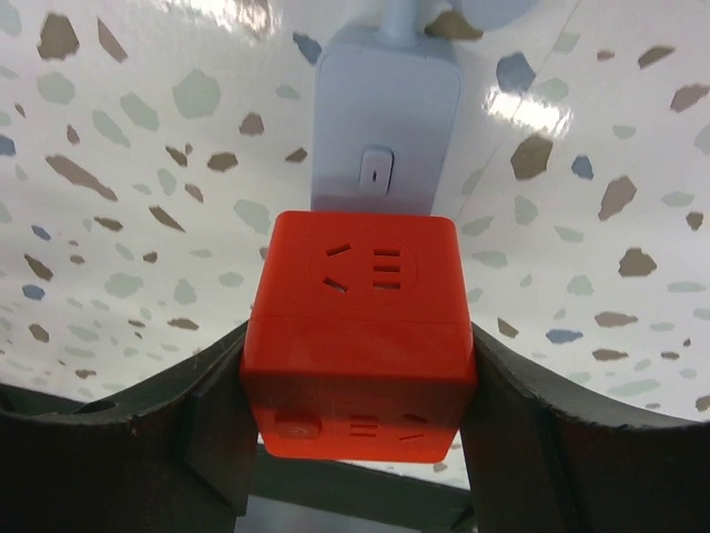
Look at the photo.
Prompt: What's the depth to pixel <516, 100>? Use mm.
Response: 151

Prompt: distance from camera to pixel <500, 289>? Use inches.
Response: 8.5

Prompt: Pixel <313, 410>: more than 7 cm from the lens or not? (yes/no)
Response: yes

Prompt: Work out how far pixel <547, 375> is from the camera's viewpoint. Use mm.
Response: 93

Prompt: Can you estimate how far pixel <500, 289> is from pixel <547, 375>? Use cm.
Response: 12.7

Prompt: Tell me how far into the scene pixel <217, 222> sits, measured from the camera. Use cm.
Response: 20.4

